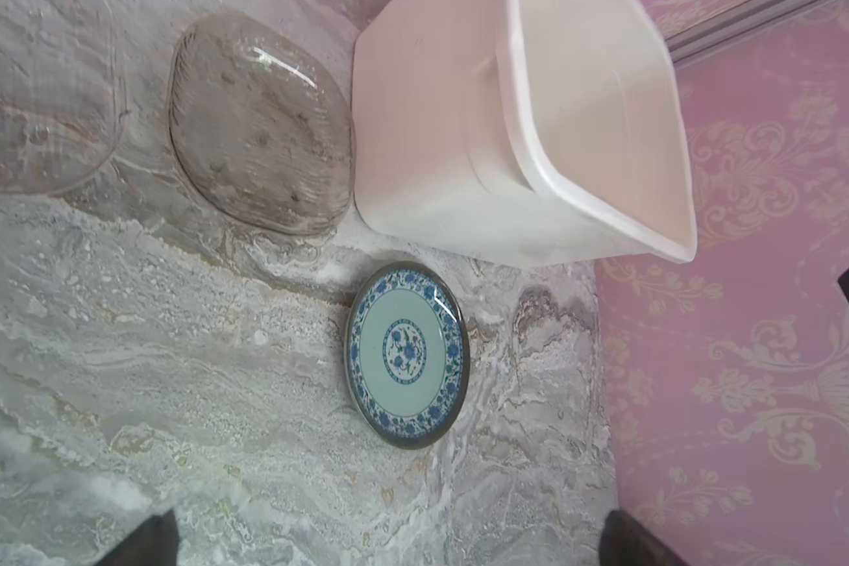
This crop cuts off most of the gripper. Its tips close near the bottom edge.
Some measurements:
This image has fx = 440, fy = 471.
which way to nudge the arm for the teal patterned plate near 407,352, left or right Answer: right
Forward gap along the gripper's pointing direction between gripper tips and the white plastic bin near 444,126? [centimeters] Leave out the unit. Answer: 24.5
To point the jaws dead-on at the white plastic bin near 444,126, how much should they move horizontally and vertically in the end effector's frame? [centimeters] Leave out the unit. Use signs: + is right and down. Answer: [4.1, -4.6]
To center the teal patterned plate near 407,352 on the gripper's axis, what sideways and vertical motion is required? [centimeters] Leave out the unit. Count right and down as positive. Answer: [2.1, 14.0]
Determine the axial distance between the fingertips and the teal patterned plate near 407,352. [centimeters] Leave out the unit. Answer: 26.8
